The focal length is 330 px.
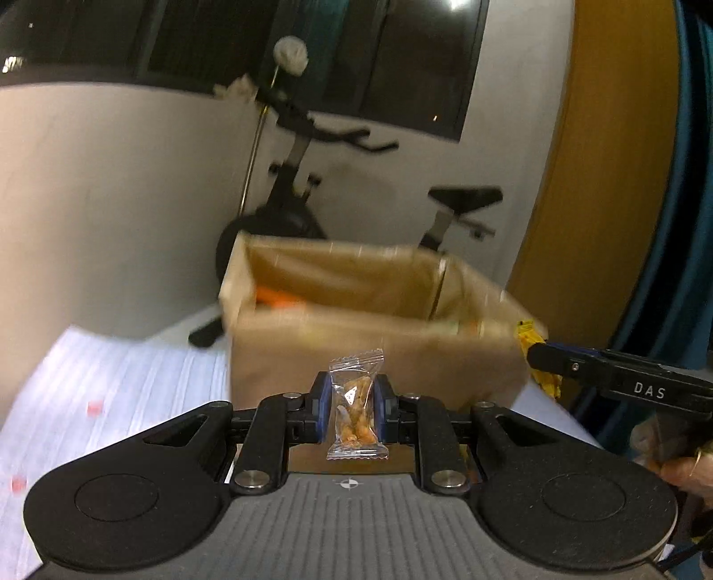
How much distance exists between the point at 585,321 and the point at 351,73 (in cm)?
143.6

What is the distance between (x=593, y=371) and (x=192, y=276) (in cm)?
145.9

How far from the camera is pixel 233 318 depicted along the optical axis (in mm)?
201

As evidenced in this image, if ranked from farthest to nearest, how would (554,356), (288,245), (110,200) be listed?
(110,200) → (288,245) → (554,356)

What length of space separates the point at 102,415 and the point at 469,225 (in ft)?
3.373

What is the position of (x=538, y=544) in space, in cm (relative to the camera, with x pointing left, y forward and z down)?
(-3.0, 3.7, 4.0)

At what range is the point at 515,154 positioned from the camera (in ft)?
3.494

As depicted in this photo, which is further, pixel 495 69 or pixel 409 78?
pixel 409 78

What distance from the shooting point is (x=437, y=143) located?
117.2 cm

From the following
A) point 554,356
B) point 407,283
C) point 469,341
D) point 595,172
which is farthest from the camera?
point 595,172

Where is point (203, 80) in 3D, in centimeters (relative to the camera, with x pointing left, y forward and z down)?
(64.3, 108.1, -92.8)

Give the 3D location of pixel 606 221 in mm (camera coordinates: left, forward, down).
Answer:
(-571, 577, -173)

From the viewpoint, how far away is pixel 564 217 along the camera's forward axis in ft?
2.020

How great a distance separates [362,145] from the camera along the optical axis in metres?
1.219

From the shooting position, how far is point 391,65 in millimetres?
1228

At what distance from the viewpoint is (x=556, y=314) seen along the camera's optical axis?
68.8 cm

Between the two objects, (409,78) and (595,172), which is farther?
(409,78)

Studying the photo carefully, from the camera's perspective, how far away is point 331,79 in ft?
4.538

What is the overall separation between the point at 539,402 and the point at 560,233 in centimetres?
37.1

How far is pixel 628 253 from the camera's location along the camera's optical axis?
56.5 cm

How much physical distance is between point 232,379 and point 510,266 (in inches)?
47.50

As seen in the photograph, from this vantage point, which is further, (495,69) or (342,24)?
(342,24)

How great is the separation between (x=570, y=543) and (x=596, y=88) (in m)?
0.853
